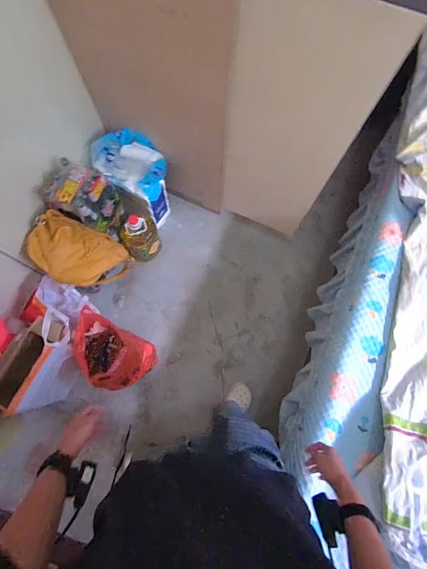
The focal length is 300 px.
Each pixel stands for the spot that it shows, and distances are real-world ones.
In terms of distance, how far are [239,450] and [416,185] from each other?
1.064m

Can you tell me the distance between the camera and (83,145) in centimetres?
119.7

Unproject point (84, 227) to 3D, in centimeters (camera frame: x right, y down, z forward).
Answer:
(-50.1, -22.0, 116.8)

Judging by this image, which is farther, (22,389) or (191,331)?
(191,331)

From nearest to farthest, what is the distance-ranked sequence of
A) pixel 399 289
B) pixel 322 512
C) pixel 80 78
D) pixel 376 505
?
pixel 322 512 → pixel 376 505 → pixel 399 289 → pixel 80 78

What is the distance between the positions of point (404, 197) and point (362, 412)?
722mm

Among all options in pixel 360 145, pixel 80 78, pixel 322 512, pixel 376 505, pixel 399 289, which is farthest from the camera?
pixel 360 145

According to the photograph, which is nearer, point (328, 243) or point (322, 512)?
point (322, 512)

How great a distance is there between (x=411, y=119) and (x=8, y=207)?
4.955 ft

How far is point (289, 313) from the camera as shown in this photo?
4.951 feet

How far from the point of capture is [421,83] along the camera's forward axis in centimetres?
121.3

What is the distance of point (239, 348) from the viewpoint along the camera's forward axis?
1431mm

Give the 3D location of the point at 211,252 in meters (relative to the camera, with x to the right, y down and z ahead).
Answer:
(-0.008, -0.168, 1.570)

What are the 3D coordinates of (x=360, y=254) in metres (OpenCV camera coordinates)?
(0.535, -0.109, 1.092)

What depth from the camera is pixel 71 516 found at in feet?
1.567

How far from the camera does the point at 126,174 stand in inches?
48.88

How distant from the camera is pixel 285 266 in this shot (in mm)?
1532

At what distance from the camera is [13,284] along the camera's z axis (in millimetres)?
1155

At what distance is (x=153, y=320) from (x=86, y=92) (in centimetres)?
99.5

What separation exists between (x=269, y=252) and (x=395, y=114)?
81.8 cm

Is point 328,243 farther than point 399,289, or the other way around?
point 328,243

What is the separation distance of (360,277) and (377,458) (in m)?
0.538

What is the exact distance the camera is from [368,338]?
93.3 cm
